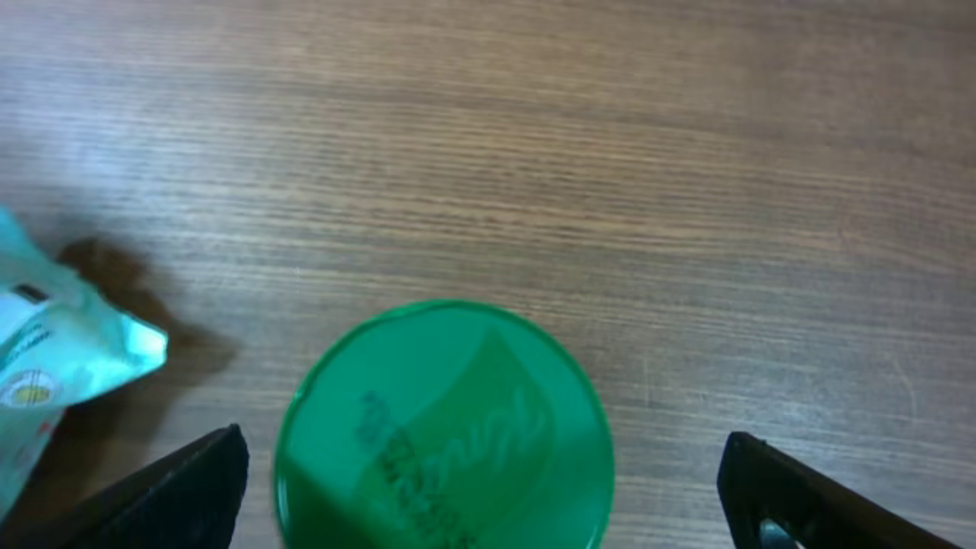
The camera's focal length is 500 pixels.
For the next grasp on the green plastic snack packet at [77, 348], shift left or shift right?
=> Left.
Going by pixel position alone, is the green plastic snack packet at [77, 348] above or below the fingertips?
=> Above.
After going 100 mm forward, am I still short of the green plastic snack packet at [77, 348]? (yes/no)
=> No.
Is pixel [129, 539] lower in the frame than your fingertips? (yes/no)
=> Yes.
